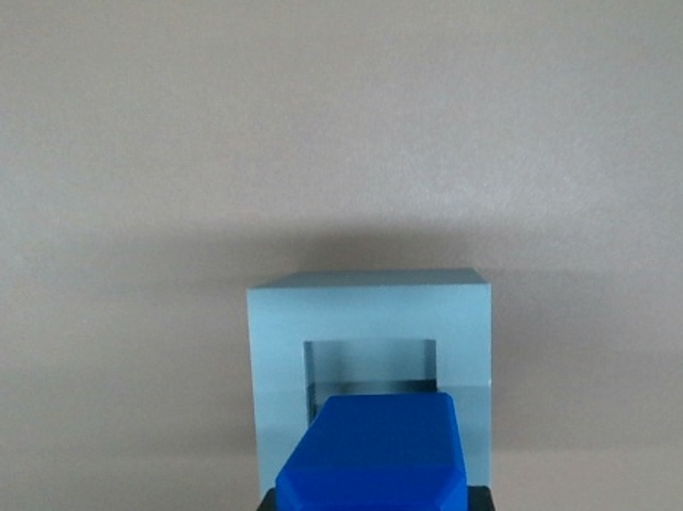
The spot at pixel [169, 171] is 0.0 cm above the table.
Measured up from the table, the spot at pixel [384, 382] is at 6.5 cm.
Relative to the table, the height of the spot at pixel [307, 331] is 7.7 cm.
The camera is 28.4 cm above the table.
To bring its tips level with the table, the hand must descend 13.8 cm.
